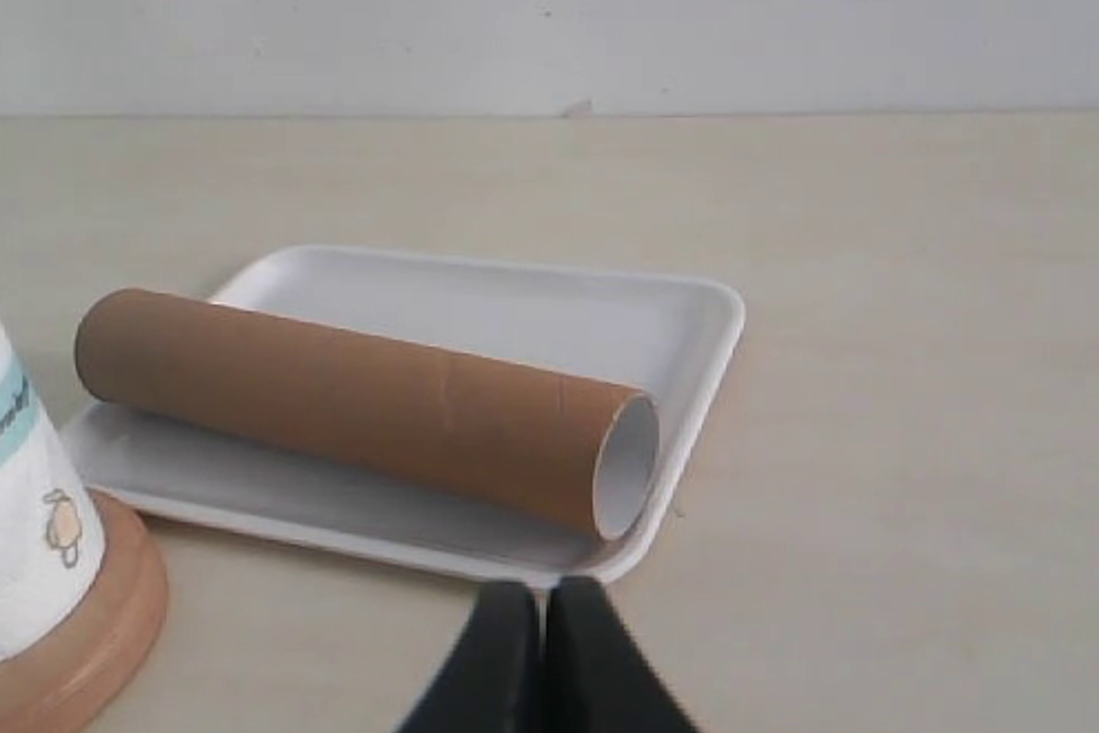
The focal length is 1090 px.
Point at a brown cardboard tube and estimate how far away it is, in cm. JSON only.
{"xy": [540, 443], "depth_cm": 35.7}
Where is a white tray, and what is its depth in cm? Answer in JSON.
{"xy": [649, 332], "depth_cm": 49.3}
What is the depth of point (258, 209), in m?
0.668
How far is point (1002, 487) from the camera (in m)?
0.386
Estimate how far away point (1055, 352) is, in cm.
44.6
